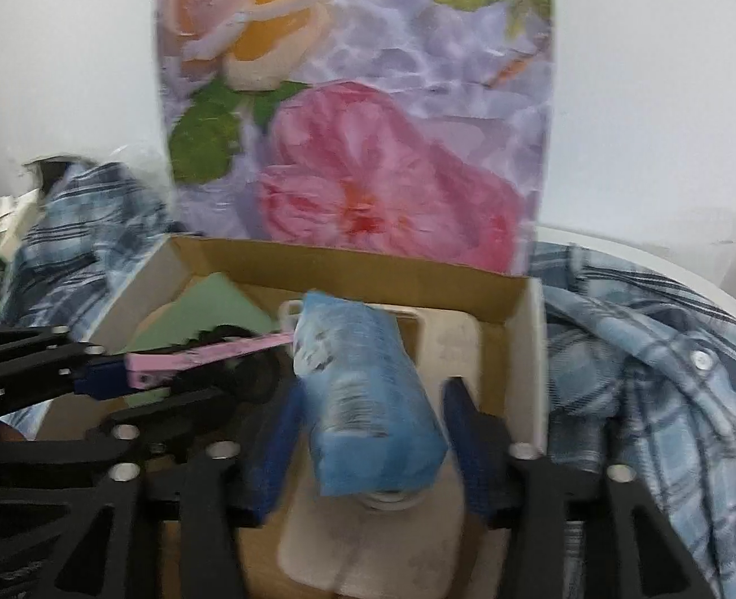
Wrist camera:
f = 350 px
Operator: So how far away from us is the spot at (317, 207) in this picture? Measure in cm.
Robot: Roughly 22.3 centimetres
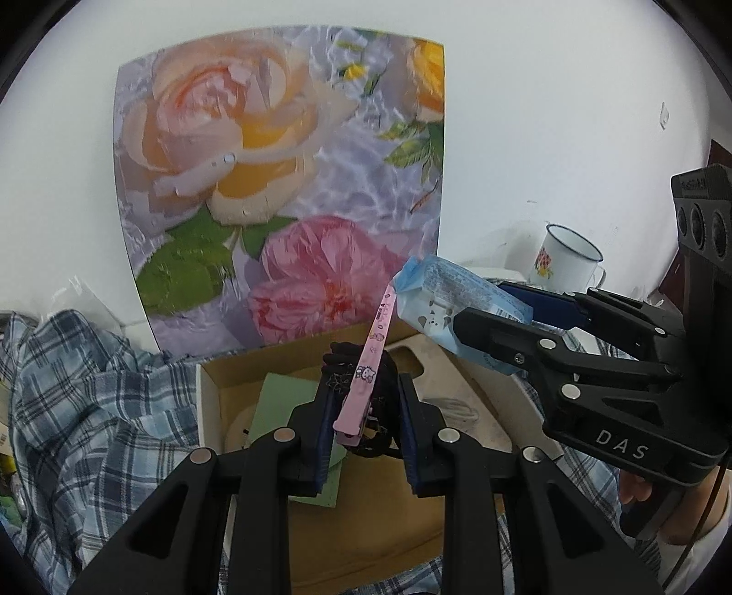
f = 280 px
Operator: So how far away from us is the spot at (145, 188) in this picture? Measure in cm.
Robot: Roughly 16.1 centimetres
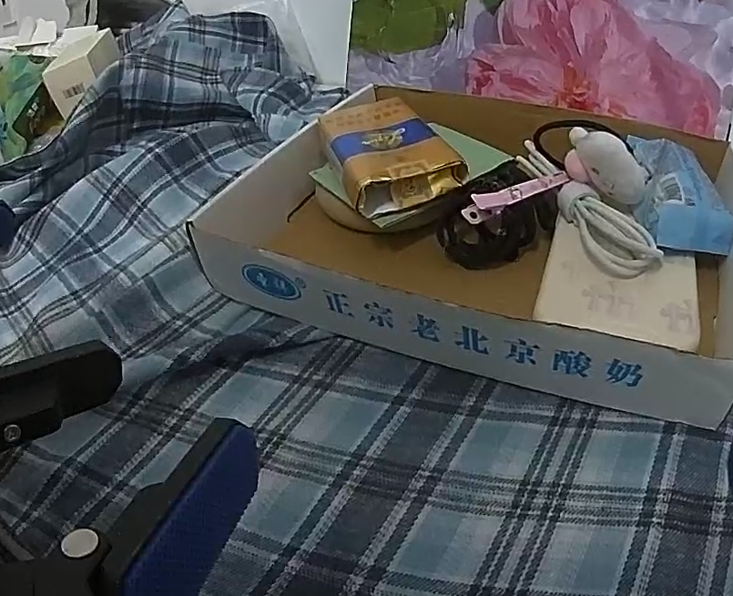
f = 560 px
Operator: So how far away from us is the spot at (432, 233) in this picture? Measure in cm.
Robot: Roughly 29.1 centimetres
